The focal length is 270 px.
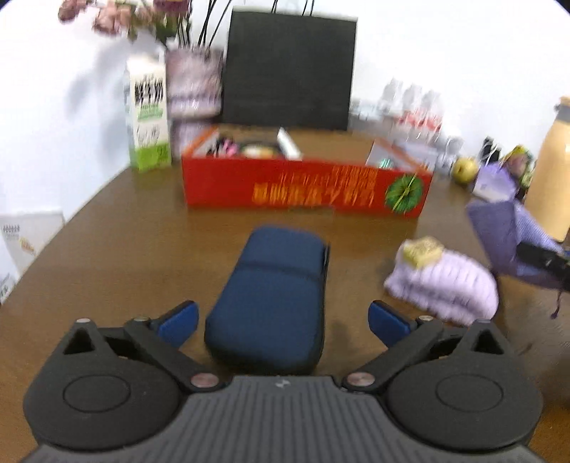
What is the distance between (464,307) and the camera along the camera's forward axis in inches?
6.82

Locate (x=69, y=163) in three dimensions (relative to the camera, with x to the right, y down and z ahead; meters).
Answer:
(-0.615, -0.213, 0.556)

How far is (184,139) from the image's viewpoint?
0.488m

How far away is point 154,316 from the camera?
0.584 ft

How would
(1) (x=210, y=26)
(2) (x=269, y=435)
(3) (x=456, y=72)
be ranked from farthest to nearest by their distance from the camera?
(3) (x=456, y=72) → (1) (x=210, y=26) → (2) (x=269, y=435)

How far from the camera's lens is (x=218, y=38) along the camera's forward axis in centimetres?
47.4

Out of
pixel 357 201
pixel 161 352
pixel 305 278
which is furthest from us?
pixel 357 201

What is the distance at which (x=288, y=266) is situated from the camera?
0.191 meters

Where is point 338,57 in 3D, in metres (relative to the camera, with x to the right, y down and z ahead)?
(0.108, -0.353, 0.427)

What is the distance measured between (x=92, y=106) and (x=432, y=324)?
2.570 ft

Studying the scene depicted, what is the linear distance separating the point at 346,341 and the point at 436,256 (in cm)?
10.1

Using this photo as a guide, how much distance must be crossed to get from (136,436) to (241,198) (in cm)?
29.9

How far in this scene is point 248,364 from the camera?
0.442 feet

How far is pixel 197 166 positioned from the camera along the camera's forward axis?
0.959ft

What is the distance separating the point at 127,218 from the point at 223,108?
296 millimetres

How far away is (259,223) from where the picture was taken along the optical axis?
1.008 ft

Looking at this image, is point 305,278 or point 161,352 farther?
point 305,278

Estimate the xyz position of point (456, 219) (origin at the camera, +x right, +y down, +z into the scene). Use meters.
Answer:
(0.285, -0.030, 0.371)

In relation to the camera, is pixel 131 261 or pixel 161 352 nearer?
pixel 161 352

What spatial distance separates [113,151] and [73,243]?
0.448 meters

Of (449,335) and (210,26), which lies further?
(210,26)

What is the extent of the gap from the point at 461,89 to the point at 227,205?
76.4 centimetres

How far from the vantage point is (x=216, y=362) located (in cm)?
15.3
